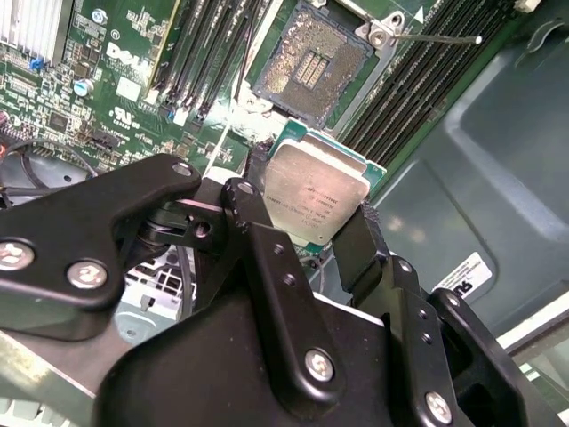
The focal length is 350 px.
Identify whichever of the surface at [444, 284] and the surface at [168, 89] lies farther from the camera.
The surface at [168, 89] is farther.

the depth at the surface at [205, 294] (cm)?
10.3 centimeters or so.

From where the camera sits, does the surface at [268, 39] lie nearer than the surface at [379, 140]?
yes

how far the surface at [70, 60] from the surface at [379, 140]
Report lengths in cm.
It comes to 20.2 centimeters.

